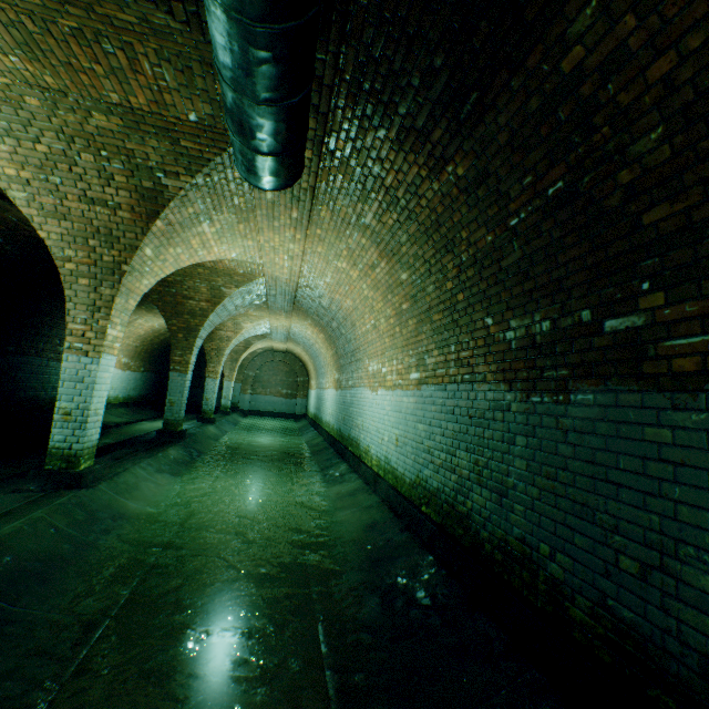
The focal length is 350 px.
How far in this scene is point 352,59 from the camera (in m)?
2.91

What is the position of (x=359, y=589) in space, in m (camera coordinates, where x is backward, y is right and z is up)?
(-3.60, 0.05, -2.39)

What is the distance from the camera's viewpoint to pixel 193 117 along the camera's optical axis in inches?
148

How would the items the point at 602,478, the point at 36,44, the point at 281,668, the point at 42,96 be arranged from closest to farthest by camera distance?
the point at 602,478, the point at 281,668, the point at 36,44, the point at 42,96

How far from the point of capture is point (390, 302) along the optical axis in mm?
6090

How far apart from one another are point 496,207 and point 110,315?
523 cm

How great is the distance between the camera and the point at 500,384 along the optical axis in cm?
330

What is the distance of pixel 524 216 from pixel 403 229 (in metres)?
1.89

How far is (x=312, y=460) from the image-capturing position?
10234 mm

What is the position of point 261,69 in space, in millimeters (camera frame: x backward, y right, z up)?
(-2014, -525, 1620)

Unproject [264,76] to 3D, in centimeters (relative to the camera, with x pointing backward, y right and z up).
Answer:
(-207, -53, 162)

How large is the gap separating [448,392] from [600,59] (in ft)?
10.4

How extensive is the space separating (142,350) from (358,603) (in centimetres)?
1944

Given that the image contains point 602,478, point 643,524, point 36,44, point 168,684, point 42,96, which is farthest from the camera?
point 42,96

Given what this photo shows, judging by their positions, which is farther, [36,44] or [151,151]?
[151,151]

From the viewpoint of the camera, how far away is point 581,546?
7.52 ft

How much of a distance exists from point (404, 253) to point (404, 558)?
3.78m

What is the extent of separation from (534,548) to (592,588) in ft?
1.66

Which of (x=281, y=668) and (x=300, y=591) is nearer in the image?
(x=281, y=668)

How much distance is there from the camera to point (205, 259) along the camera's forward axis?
6.75 meters

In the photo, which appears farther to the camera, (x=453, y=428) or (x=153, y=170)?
(x=153, y=170)

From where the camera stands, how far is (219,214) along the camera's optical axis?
5.48m

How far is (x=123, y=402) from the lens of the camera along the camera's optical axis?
700 inches
